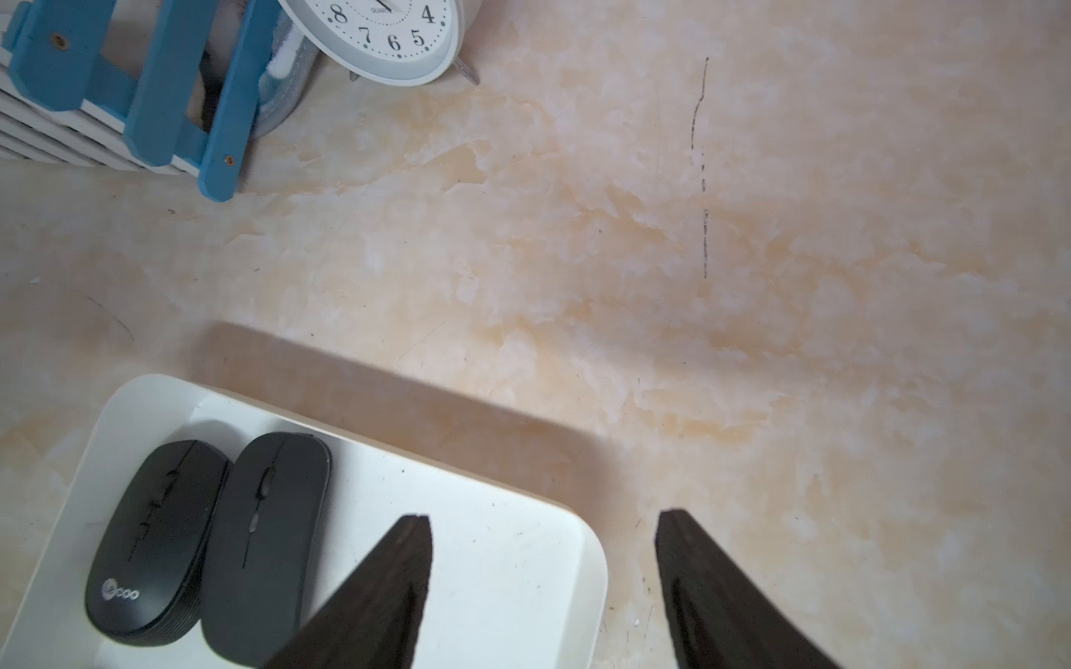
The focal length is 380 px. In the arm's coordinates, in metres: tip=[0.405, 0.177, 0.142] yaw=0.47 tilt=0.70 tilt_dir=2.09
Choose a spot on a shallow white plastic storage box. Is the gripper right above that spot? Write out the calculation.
Shallow white plastic storage box: at (519, 563)
Where the gripper would land: (549, 476)
Error right in the picture ≈ -0.017 m
Error up in the picture ≈ -0.044 m
Picture right, in the arm's axes = (cos(yaw), sin(yaw)) = (cos(0.47), sin(0.47)) = (0.892, 0.453)
Picture up, in the arm's axes = (-sin(yaw), cos(yaw)) = (-0.453, 0.892)
Move = error right * picture right + error up * picture up = -0.017 * (0.892, 0.453) + (-0.044) * (-0.453, 0.892) = (0.005, -0.047) m
New position = tip + move = (0.405, 0.177) + (0.005, -0.047) = (0.410, 0.130) m
Distance to move = sqrt(0.005^2 + (-0.047)^2) = 0.047 m
Lined up (within 0.02 m)? 0.047 >= 0.02, so no
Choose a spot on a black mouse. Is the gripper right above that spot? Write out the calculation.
Black mouse: at (143, 588)
Where the gripper would land: (549, 476)
Error right in the picture ≈ -0.206 m
Error up in the picture ≈ -0.049 m
Picture right, in the arm's axes = (cos(yaw), sin(yaw)) = (cos(0.47), sin(0.47)) = (0.892, 0.453)
Picture up, in the arm's axes = (-sin(yaw), cos(yaw)) = (-0.453, 0.892)
Move = error right * picture right + error up * picture up = -0.206 * (0.892, 0.453) + (-0.049) * (-0.453, 0.892) = (-0.162, -0.137) m
New position = tip + move = (0.405, 0.177) + (-0.162, -0.137) = (0.243, 0.040) m
Distance to move = sqrt((-0.162)^2 + (-0.137)^2) = 0.212 m
Lined up (within 0.02 m)? 0.212 >= 0.02, so no
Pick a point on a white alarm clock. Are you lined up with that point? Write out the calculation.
White alarm clock: at (396, 40)
Where the gripper would land: (549, 476)
Error right in the picture ≈ -0.093 m
Error up in the picture ≈ 0.243 m
Picture right, in the arm's axes = (cos(yaw), sin(yaw)) = (cos(0.47), sin(0.47)) = (0.892, 0.453)
Picture up, in the arm's axes = (-sin(yaw), cos(yaw)) = (-0.453, 0.892)
Move = error right * picture right + error up * picture up = -0.093 * (0.892, 0.453) + 0.243 * (-0.453, 0.892) = (-0.193, 0.175) m
New position = tip + move = (0.405, 0.177) + (-0.193, 0.175) = (0.212, 0.352) m
Distance to move = sqrt((-0.193)^2 + 0.175^2) = 0.261 m
Lined up (within 0.02 m)? 0.261 >= 0.02, so no
